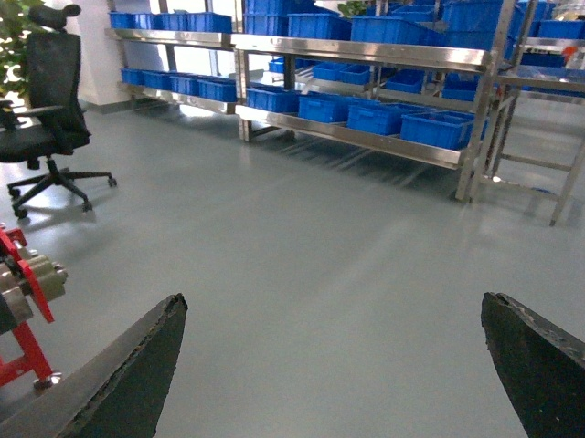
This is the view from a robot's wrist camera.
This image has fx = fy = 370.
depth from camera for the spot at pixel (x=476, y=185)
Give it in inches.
Approximately 92.6 in.
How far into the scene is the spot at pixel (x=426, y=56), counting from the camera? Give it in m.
Approximately 2.053 m.
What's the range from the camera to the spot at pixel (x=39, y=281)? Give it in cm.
Approximately 48.9 cm.
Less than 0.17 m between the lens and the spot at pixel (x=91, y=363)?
Yes.
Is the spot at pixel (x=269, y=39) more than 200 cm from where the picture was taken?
Yes.
